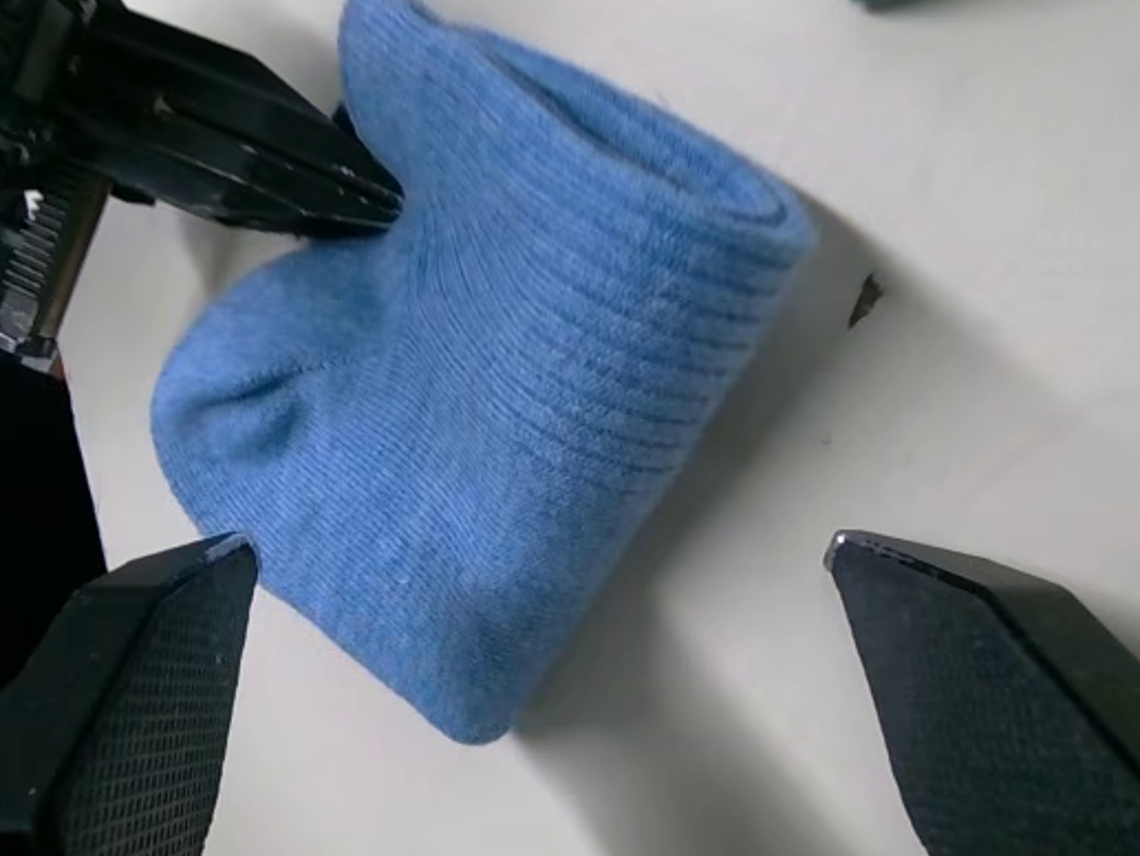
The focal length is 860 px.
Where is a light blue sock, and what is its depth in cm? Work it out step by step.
Pixel: (442, 411)
Edges: (308, 613), (602, 83)
Span in pixels = √((602 − 308)² + (613 − 83)²) = 606 px
Physical span ≈ 9.0 cm
Depth = focal length × physical span / span in pixels = 860 × 9.0 / 606 = 12.8 cm
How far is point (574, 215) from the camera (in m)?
0.099
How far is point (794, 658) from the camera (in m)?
0.105
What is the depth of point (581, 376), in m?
0.101
